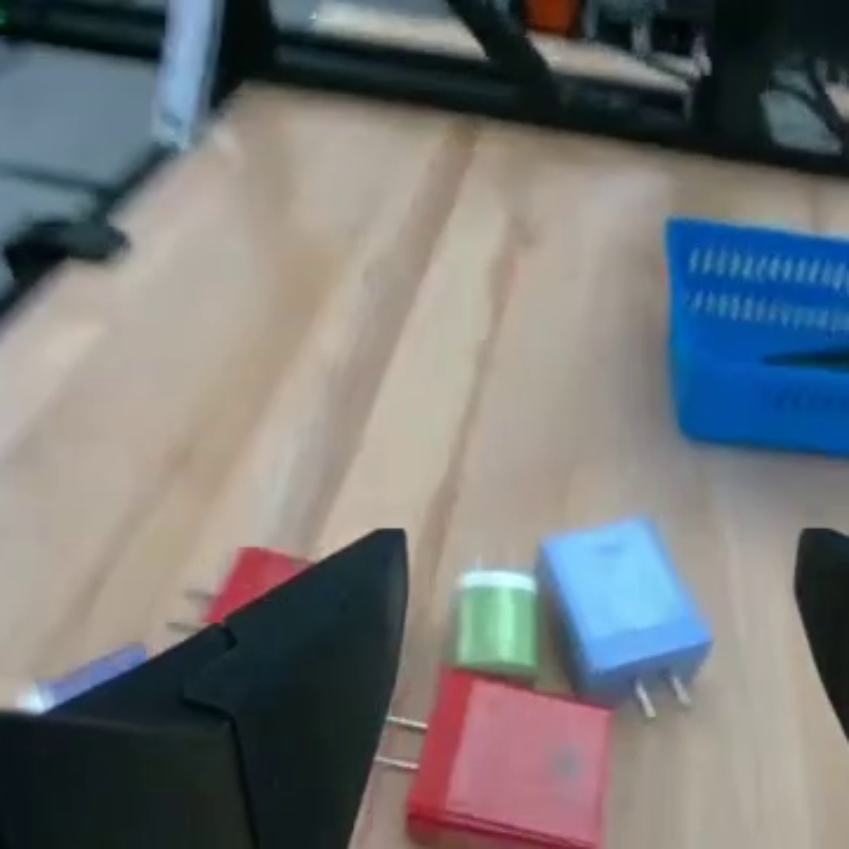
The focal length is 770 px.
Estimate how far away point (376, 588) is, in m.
0.090
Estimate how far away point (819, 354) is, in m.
0.411
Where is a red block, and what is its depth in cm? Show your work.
Pixel: (510, 781)
Edge pixels: (422, 751), (605, 798)
Apparent size = sqrt((605 - 422)**2 + (798 - 751)**2) = 189 px
Real size ~ 5.3 cm
Distance from the camera = focal length * real size / apparent size = 770 * 5.3 / 189 = 21.6 cm
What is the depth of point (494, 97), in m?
0.558
